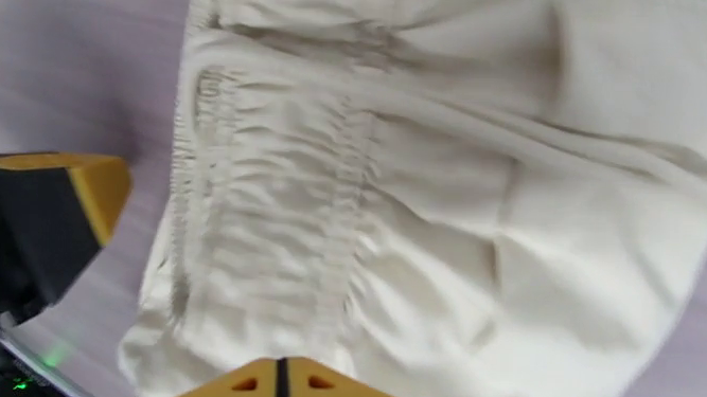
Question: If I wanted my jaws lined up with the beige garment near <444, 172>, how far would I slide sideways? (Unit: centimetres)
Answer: right 4.9

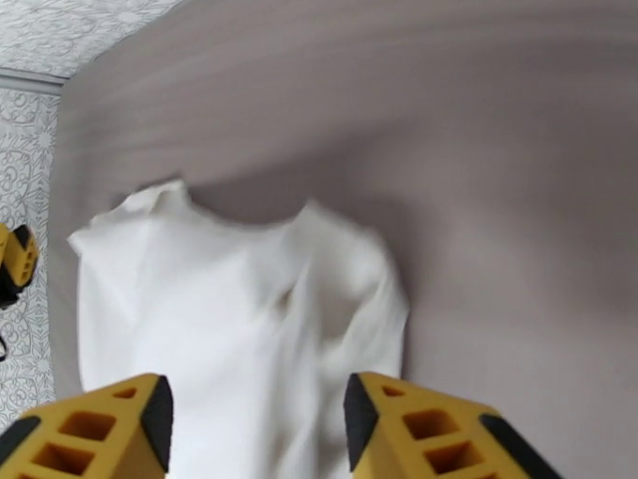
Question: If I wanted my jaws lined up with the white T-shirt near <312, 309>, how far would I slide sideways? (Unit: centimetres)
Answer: right 1.7

